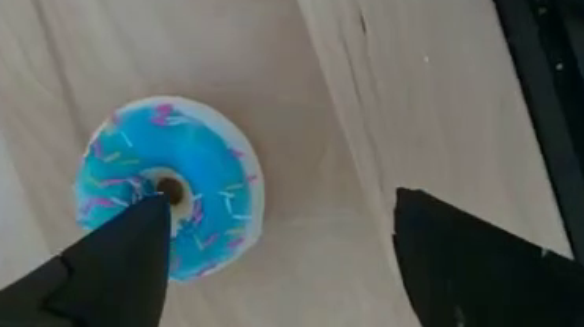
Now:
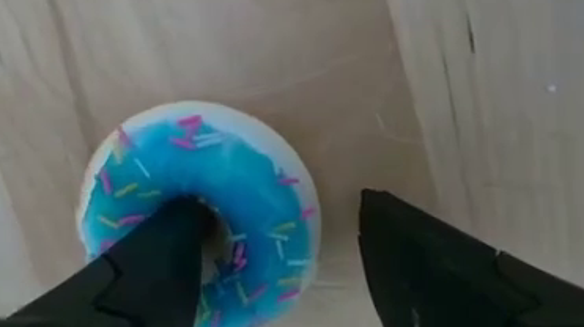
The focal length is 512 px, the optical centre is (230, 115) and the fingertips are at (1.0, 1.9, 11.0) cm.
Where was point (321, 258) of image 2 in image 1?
[266, 215]
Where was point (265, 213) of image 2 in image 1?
[219, 179]
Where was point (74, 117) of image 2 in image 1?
[64, 105]
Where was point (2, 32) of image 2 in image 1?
[4, 42]
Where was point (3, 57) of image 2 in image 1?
[7, 66]
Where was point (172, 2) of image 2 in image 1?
[136, 19]
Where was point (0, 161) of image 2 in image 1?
[9, 146]
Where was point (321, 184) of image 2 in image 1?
[261, 152]
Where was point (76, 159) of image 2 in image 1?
[67, 140]
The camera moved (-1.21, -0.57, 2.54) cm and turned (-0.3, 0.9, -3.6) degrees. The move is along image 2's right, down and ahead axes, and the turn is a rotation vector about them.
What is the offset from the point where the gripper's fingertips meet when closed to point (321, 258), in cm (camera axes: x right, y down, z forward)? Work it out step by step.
Same point in image 1: (266, 215)
Lens distortion: small
With the camera's turn undone = (266, 215) rotated by (0.3, -0.9, 3.6) degrees = (252, 214)
Shift in x = 252 - 321 = -69 px
Pixels from centre = 252 - 230 = 22 px
Depth = (focal length × move right - pixels from centre × move ahead) / shift = (512 × (-1.21) - 22 × 2.54) / (-69) = (-619.52 - 55.88) / (-69) = -675.4 / (-69) = 9.8 cm
Right of the camera = (x - centre x) × depth / focal length = (321 - 230) × 9.8 / 512 = 1.7 cm
Down from the camera = (y - centre y) × depth / focal length = (258 - 115) × 9.8 / 512 = 2.7 cm
Offset = (right, down, depth) - fingertips = (1.7, 2.7, 9.8) - (1.0, 1.9, 11.0) = (0.7, 0.8, -1.2) cm
Between the fingers? yes
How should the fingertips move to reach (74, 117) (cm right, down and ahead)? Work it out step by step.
Same point in image 1: (64, 105)
Lens distortion: small
With the camera's turn undone = (64, 105) rotated by (0.3, -0.9, 3.6) degrees = (56, 92)
Shift in y = 92 - 117 = -25 px
Pixels from centre = 92 - 115 = -23 px
Depth = (focal length × move down - pixels from centre × move ahead) / shift = (512 × (-0.57) - (-23) × 2.54) / (-25) = (-291.84 - (-58.42)) / (-25) = -233.42 / (-25) = 9.3 cm
Right of the camera = (x - centre x) × depth / focal length = (74 - 230) × 9.3 / 512 = -2.8 cm
Down from the camera = (y - centre y) × depth / focal length = (117 - 115) × 9.3 / 512 = 0.0 cm
Offset = (right, down, depth) - fingertips = (-2.8, 0.0, 9.3) - (1.0, 1.9, 11.0) = (-3.8, -1.9, -1.7) cm
Between the fingers? no
